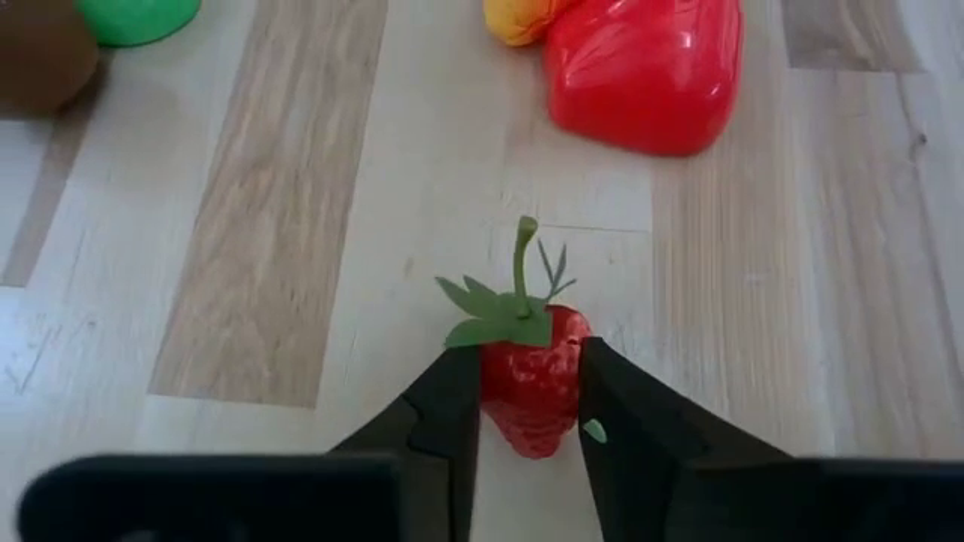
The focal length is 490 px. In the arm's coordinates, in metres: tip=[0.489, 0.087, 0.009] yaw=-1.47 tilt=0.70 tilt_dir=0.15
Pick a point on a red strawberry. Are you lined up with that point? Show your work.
Red strawberry: pixel (530, 383)
Spot straight below the gripper: (529, 354)
Gap right in the picture: about 0.000 m
Gap up in the picture: about -0.007 m
Picture right, in the arm's axes = (cos(yaw), sin(yaw)) = (cos(-1.47), sin(-1.47)) = (0.101, -0.995)
Picture up, in the arm's axes = (-sin(yaw), cos(yaw)) = (0.995, 0.101)
Move = gap right * picture right + gap up * picture up = 0.000 * (0.101, -0.995) + (-0.007) * (0.995, 0.101) = (-0.007, -0.001) m
Goal = tip + move = (0.489, 0.087) + (-0.007, -0.001) = (0.482, 0.086) m
Distance to move = sqrt((-0.007)^2 + (-0.001)^2) = 0.007 m
Lined up (within 0.02 m)? 0.007 < 0.02, so yes
